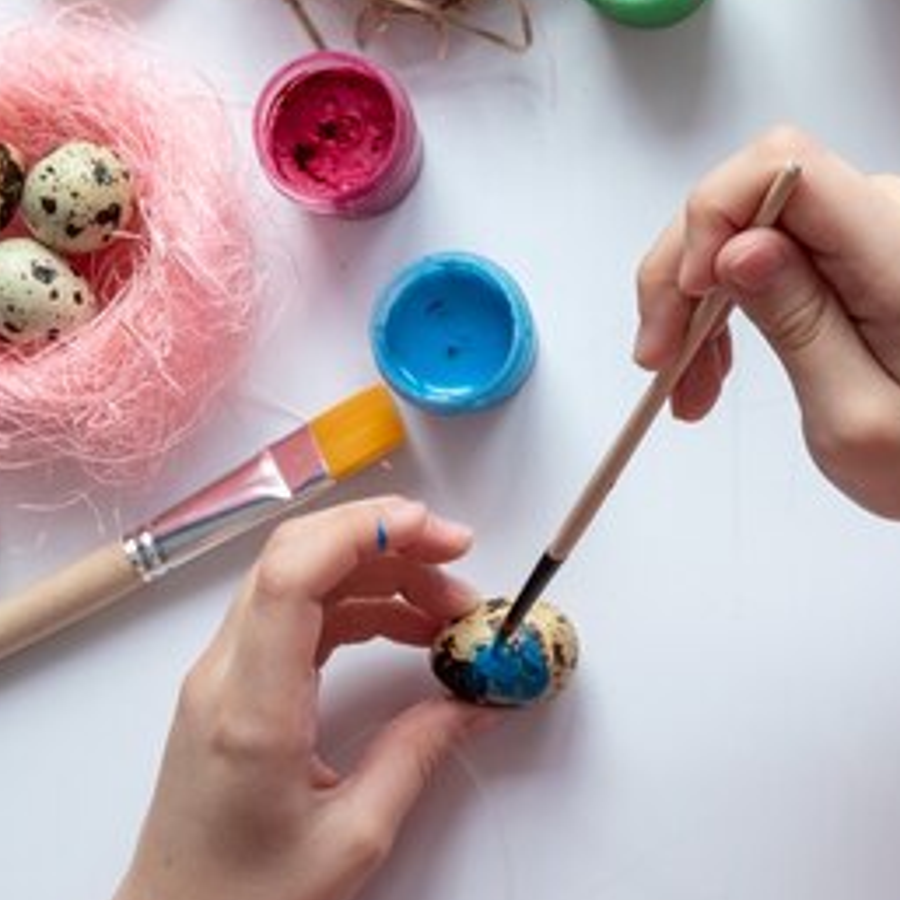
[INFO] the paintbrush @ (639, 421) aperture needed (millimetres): 6
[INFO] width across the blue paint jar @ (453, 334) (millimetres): 41
